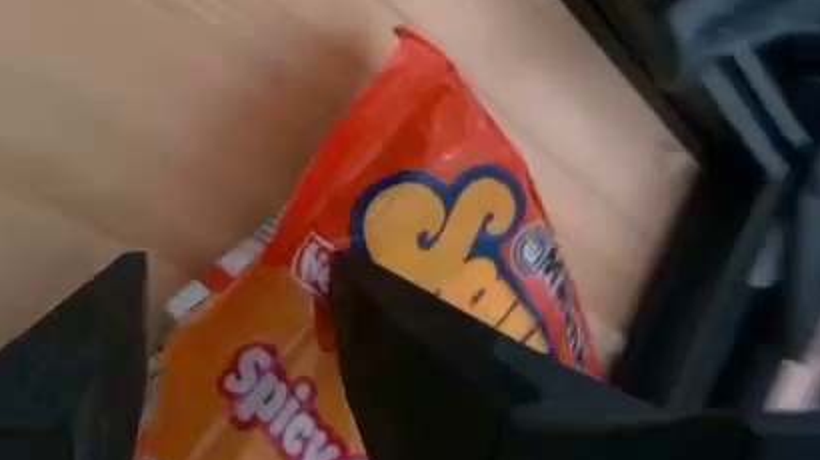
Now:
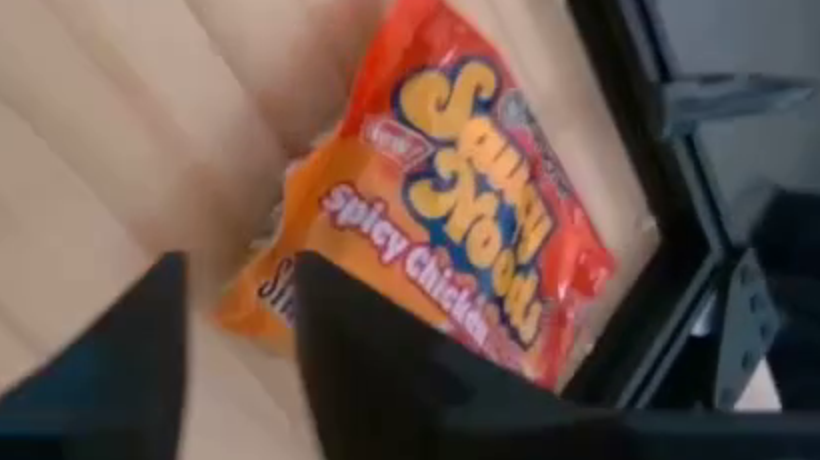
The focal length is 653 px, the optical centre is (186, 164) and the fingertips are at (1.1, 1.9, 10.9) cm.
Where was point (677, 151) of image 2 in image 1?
[704, 81]
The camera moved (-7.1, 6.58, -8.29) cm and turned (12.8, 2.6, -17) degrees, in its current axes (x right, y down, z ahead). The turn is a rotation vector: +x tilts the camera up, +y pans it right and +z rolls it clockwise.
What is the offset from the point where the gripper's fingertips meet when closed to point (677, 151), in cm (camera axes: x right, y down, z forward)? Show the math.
Match in image 1: (704, 81)
Lens distortion: small
With the camera's turn undone = (704, 81) rotated by (-12.8, -2.6, 17) degrees = (649, 375)
Shift in y = 375 − 151 = 224 px
Pixels from centre = 375 − 164 = 211 px
Depth = (focal length × move down − pixels from centre × move ahead) ÷ shift = (653 × 6.58 − 211 × (-8.29)) ÷ 224 = (4296.74 − (-1749.19)) ÷ 224 = 6045.93 ÷ 224 = 27.0 cm
Right of the camera ≈ 20.6 cm
Down from the camera ≈ -0.6 cm
From the fingertips = (right, down, depth) − fingertips = (20.6, -0.6, 27.0) − (1.1, 1.9, 10.9) = (19.5, -2.5, 16.1) cm
Would the fingertips close on that exact spot? no
